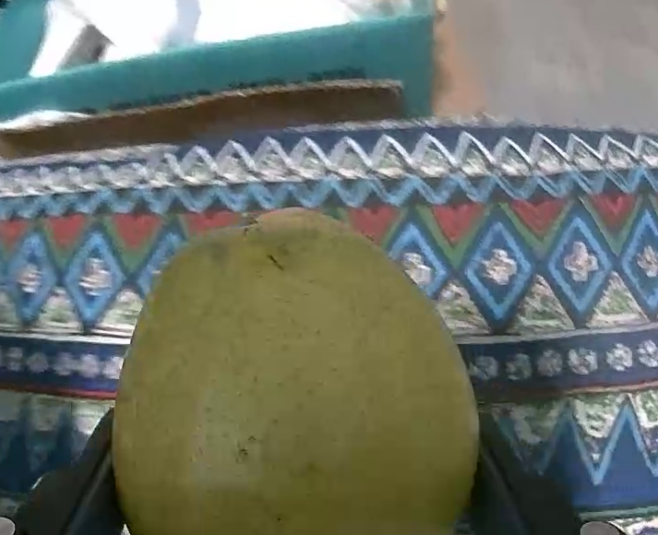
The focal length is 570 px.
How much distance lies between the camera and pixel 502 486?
8.5 cm

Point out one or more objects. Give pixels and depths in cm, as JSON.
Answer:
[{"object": "desk", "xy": [599, 270], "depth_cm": 22.4}, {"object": "teal box", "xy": [229, 68], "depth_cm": 36.2}, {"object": "floor", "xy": [644, 20], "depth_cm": 85.8}]

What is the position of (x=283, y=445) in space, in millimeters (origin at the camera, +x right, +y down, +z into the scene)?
(-6, 24, 75)

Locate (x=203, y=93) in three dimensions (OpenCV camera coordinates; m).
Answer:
(-0.087, -0.122, 0.380)

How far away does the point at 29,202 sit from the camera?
0.260m

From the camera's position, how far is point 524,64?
81.6cm

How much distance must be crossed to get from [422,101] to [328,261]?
35.9 cm

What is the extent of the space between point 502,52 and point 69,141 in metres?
0.688

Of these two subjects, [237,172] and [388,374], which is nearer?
[388,374]

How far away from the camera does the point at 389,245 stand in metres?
0.243

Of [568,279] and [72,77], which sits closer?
[568,279]

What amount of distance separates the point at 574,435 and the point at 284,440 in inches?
6.76

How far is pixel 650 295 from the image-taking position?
218 mm

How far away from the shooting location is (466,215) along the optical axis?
0.791 ft

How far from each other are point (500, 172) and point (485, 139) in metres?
0.019

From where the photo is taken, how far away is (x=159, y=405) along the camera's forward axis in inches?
3.25

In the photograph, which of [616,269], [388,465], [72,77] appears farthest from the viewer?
[72,77]

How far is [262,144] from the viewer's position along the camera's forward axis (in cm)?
26.0
